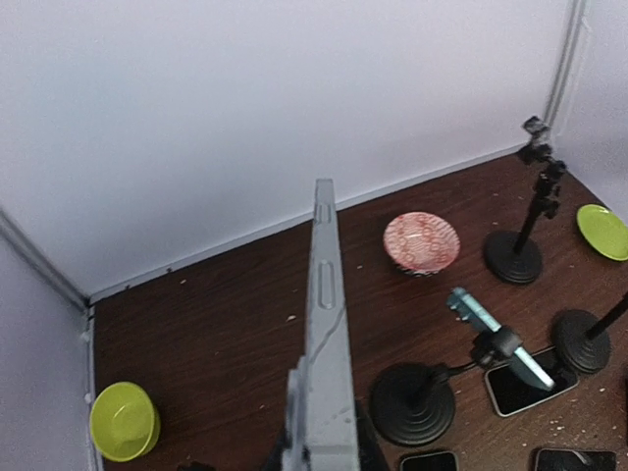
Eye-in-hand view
[INFO] closer: point [603, 211] or point [133, 166]: point [133, 166]
[INFO] nearer of point [255, 77] and point [478, 447]: point [478, 447]
[INFO] camera depth of point [364, 319] (millimetres): 479
[INFO] real distance point [133, 166] to point [255, 77] (millimetres): 227
[INFO] point-to-point distance point [513, 392]–point [603, 211] (millimetres): 484
